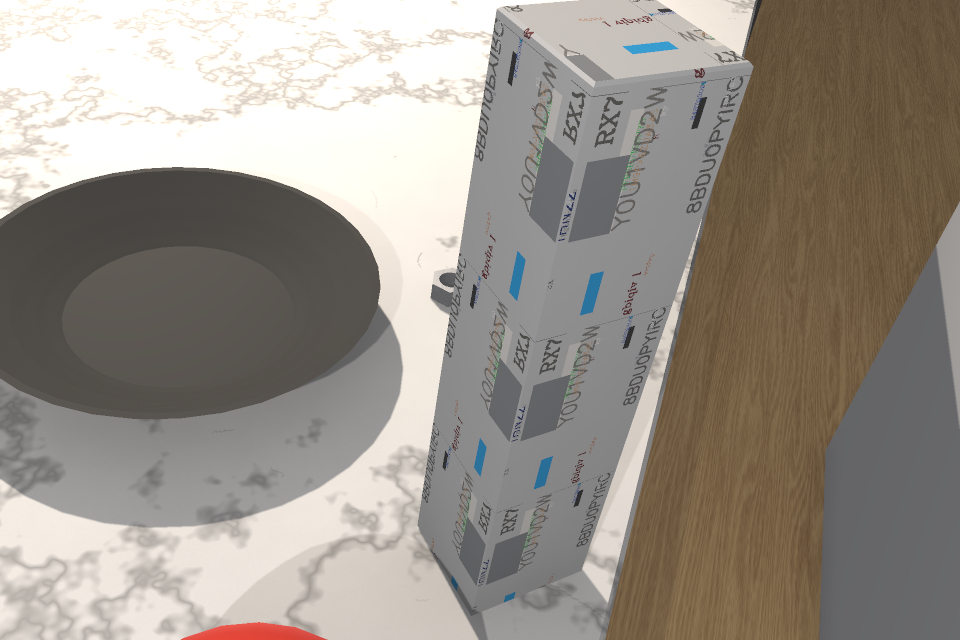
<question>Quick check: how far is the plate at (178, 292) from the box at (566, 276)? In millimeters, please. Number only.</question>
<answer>230</answer>
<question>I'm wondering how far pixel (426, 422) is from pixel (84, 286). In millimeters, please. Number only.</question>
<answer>154</answer>
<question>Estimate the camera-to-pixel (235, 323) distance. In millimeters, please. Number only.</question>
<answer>389</answer>
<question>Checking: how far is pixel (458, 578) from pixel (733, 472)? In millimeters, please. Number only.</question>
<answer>1030</answer>
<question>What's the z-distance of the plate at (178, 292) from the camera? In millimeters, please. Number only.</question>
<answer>399</answer>
